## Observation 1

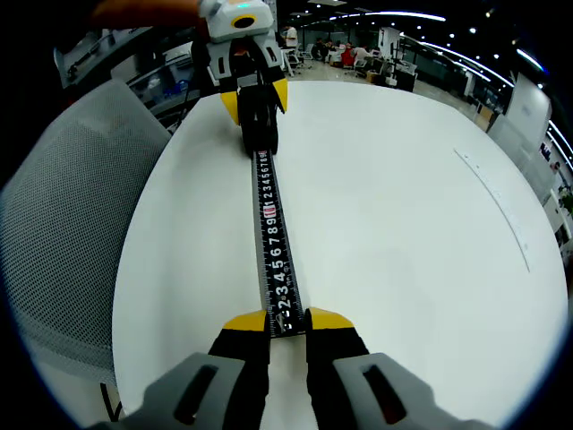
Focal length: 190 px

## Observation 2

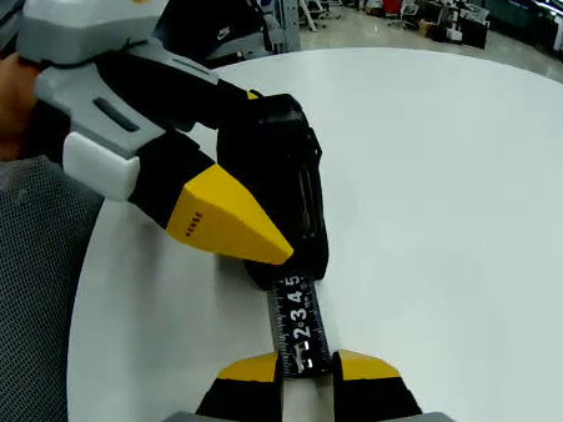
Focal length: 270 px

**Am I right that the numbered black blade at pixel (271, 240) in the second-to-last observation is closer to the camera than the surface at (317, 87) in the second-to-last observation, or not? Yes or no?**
yes

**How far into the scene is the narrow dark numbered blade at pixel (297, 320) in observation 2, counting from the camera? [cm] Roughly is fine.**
11 cm

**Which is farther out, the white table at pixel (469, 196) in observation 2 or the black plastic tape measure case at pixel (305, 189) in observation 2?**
the white table

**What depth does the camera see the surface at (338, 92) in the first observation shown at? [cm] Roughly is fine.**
42 cm

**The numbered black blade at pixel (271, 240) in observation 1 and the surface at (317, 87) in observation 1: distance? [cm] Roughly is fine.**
52 cm

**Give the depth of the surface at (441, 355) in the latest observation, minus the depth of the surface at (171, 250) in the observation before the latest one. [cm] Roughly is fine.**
-5 cm

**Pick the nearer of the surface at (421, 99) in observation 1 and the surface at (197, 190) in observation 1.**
the surface at (197, 190) in observation 1

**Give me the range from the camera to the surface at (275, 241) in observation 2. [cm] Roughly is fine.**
10 cm

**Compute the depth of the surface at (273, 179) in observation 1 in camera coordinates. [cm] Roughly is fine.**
19 cm

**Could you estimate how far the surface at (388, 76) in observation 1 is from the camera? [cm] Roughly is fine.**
282 cm

